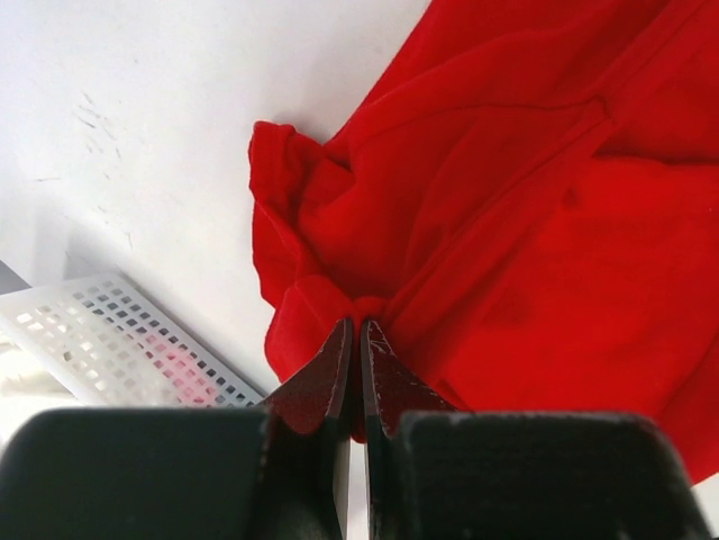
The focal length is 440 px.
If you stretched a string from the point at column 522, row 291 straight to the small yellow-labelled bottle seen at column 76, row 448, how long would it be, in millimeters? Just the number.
Not in frame
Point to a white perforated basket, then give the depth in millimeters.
column 106, row 336, 329 mm
